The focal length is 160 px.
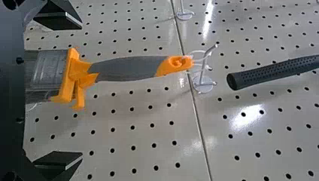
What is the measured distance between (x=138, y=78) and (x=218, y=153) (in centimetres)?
15.0

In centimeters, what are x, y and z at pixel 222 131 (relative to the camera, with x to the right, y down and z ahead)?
(8.8, 6.0, 23.5)

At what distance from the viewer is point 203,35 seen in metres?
0.320

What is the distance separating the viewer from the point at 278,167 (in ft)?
0.699

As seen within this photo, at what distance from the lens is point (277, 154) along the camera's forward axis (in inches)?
8.67

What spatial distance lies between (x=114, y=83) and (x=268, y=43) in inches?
11.67

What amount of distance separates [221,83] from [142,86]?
0.431ft

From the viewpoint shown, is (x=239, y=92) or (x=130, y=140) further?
(x=239, y=92)

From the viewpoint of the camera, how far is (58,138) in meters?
0.234

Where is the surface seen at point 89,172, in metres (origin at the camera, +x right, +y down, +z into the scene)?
(-0.095, 0.109, 0.214)

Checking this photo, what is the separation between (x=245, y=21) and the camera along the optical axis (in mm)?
337

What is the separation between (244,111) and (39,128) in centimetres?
30.9

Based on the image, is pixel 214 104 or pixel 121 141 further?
pixel 214 104

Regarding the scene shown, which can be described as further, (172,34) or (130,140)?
(172,34)

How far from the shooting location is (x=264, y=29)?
32.7 cm

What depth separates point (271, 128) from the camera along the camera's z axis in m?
0.236

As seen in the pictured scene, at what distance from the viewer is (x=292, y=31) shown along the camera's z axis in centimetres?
32.3

